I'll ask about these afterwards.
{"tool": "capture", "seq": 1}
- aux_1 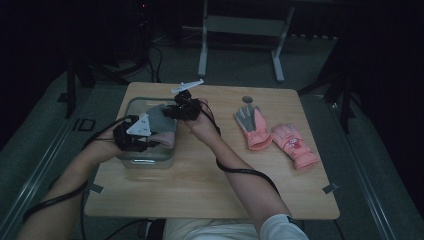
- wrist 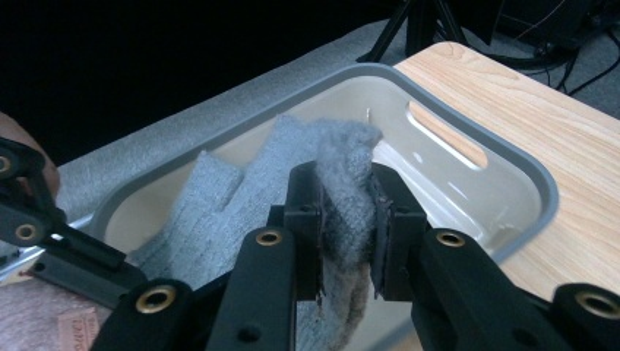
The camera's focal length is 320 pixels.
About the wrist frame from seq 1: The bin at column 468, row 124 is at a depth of 22 centimeters.
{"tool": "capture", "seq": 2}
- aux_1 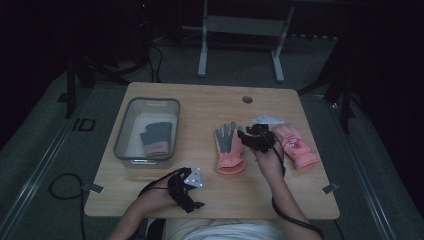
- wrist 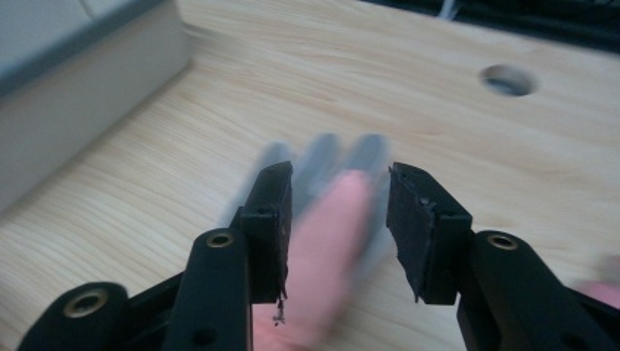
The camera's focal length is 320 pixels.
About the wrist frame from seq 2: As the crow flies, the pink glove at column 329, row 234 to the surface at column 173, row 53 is 25 centimeters.
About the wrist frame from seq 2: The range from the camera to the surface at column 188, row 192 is 24 centimeters.
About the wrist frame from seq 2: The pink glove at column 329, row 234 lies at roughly 17 centimeters from the camera.
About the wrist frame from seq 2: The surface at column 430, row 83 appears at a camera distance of 31 centimeters.
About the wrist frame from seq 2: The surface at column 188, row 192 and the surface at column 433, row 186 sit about 20 centimeters from each other.
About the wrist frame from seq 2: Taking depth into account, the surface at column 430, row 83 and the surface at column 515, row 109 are 8 centimeters apart.
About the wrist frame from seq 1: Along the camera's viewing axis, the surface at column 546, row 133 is 31 centimeters out.
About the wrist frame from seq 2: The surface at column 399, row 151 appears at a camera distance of 26 centimeters.
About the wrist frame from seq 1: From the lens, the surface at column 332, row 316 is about 9 centimeters away.
